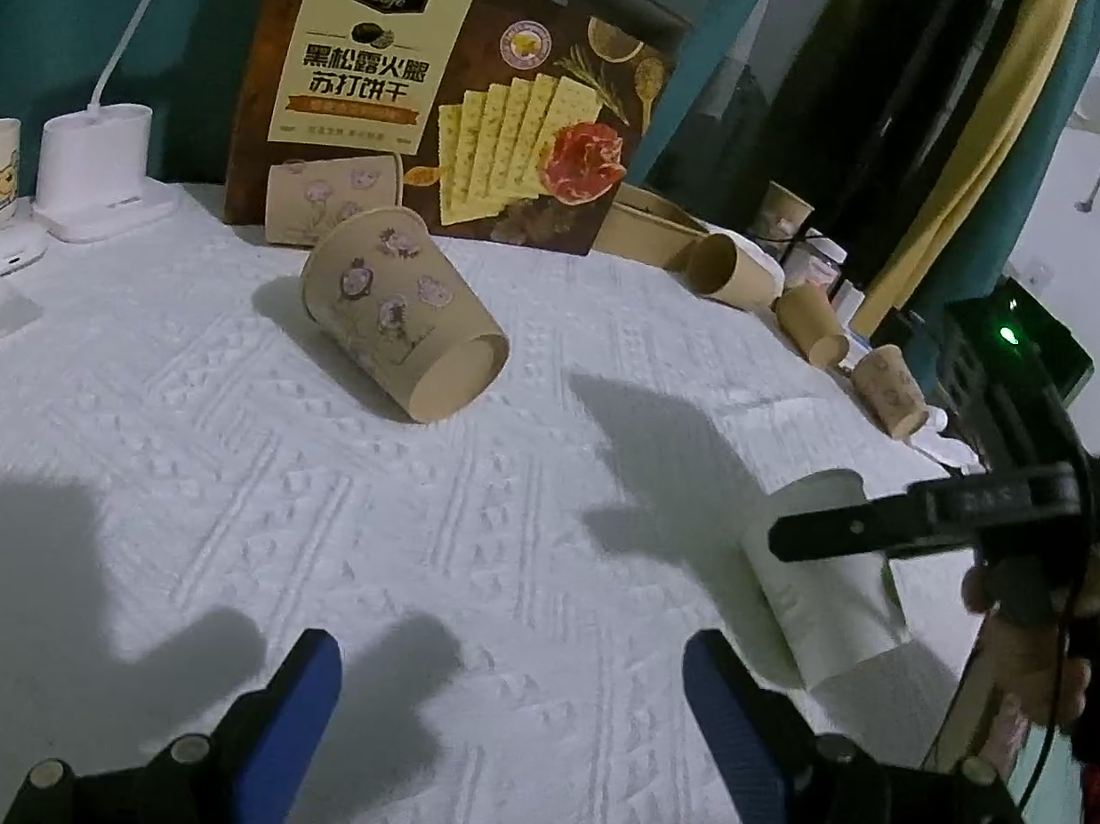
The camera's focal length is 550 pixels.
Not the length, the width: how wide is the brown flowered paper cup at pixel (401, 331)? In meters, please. Looks like 0.062 m.
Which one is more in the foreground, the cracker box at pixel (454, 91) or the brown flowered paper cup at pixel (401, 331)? The brown flowered paper cup is closest.
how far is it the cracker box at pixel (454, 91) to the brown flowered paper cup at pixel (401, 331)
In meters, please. Estimated: 0.246 m.
